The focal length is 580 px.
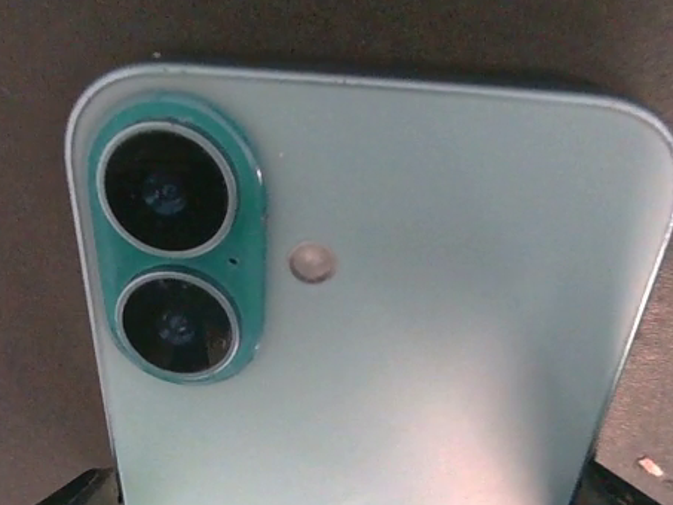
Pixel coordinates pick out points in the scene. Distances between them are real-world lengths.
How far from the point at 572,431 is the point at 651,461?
2.2 centimetres

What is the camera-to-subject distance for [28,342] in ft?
0.287

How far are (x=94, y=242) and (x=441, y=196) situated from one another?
0.137 feet

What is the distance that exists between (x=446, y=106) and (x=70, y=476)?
0.291 ft

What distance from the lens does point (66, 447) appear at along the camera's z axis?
0.316ft

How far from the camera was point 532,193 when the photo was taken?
0.066 m

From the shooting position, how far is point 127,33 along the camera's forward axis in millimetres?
68

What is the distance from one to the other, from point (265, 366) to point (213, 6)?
0.144 feet

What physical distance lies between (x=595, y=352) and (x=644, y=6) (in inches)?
1.59

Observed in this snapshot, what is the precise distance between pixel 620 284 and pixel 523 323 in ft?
0.040

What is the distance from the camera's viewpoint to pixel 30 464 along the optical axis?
99mm

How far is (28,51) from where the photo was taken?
70 mm

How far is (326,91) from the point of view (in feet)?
0.204

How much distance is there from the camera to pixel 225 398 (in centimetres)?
7.9

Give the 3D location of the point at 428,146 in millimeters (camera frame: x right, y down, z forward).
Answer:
(10, -11, 64)

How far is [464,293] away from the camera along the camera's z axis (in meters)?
0.071

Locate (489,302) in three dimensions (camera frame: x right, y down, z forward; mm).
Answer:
(19, 6, 71)

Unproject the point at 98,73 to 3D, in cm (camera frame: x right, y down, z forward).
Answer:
(-2.8, -2.1, 7.0)
